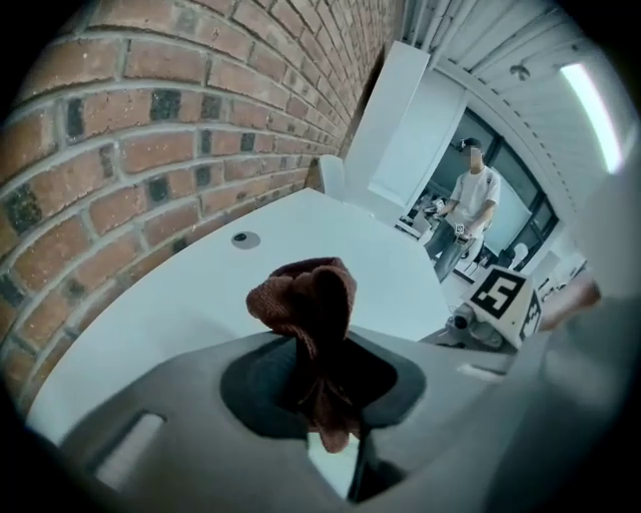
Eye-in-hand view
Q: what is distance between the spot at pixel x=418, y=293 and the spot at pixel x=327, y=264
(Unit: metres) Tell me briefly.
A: Close to 0.361 m.
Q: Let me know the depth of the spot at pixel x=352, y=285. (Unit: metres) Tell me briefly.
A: Around 0.093 m.
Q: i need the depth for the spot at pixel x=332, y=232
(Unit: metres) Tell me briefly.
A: Approximately 0.427 m.
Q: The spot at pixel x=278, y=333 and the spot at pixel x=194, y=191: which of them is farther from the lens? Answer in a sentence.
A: The spot at pixel x=194, y=191, it's more distant.
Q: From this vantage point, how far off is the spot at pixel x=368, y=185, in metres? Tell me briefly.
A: Close to 1.067 m.
